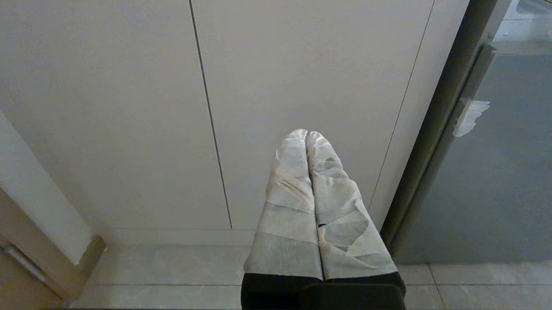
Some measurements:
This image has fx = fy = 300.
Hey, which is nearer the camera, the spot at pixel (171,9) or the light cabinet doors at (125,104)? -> the spot at pixel (171,9)
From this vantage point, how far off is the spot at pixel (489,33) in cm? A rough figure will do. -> 66 cm
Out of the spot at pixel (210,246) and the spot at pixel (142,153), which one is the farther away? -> the spot at pixel (210,246)
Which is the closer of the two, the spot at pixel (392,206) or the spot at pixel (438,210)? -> the spot at pixel (438,210)
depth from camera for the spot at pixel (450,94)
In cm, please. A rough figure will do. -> 78 cm
